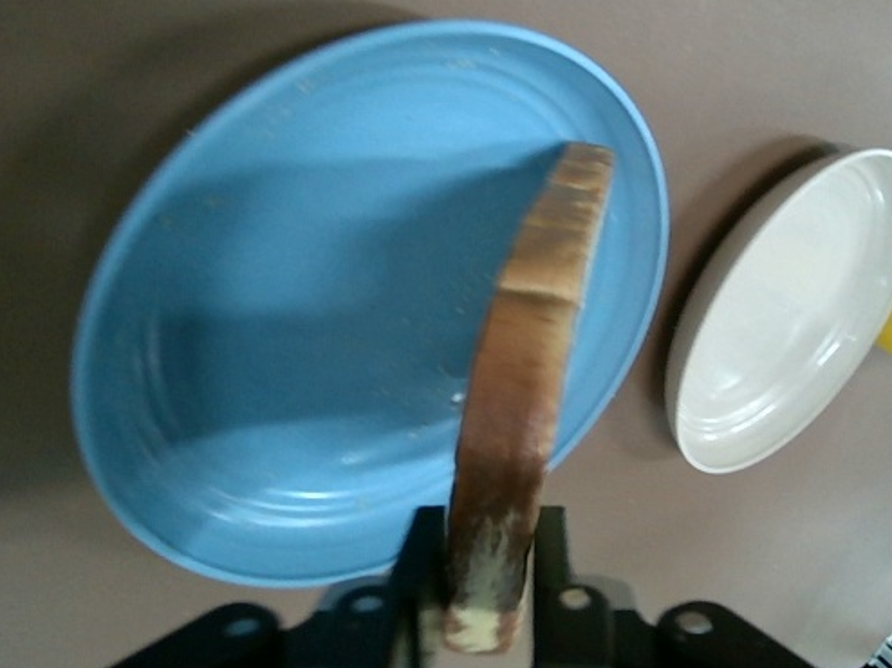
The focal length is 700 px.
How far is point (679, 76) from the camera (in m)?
0.273
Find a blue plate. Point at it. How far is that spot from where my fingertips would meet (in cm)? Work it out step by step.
Where the fingertips would meet: pixel (489, 546), depth ~ 16.4 cm
Blue plate: pixel (293, 287), depth ~ 20.7 cm
Forward = object depth - fingertip depth = 20.7 - 16.4 = 4.3 cm
Right of the fingertips ~ -6.1 cm
Down from the fingertips ~ -6.1 cm
Straight-line distance = sqrt(forward**2 + right**2 + down**2) = sqrt(4.3**2 + (-6.1)**2 + (-6.1)**2) = 9.6 cm
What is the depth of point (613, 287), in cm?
28.7
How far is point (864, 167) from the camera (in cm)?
36.0
